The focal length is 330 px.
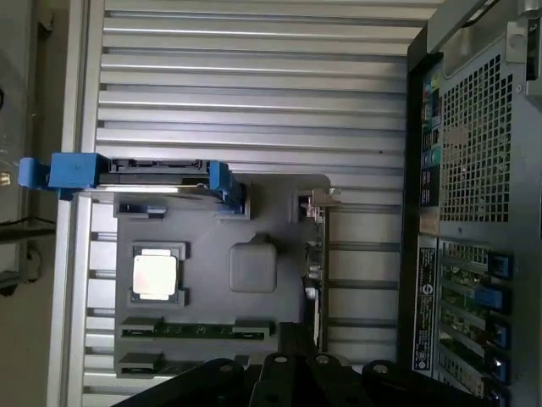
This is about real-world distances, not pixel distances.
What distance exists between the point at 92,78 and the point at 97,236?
171 millimetres

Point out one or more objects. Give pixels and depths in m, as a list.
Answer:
- gpu (318, 264): 0.274 m

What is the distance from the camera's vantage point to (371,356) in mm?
343

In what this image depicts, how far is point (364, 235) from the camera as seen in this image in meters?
0.35

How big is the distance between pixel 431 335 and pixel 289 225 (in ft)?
0.58

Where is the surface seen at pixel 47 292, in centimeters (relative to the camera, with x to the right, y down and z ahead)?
(-81.5, 30.8, 120.3)

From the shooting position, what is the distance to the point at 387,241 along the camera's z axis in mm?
348

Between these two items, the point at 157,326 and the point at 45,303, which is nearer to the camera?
the point at 157,326

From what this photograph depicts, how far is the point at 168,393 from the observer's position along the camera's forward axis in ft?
0.28

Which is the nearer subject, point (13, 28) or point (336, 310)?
point (336, 310)

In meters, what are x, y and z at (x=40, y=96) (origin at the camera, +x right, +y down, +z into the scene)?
(-0.850, -0.411, 1.218)

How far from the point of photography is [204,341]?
312 millimetres

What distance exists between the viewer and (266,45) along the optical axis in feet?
1.17

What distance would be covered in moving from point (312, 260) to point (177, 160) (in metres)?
0.14

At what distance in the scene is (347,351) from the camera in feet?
1.13

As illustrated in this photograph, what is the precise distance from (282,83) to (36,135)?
4.033 feet

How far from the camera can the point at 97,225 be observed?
0.35 metres

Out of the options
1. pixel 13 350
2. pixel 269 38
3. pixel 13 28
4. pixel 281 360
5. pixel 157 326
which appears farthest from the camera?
pixel 13 350
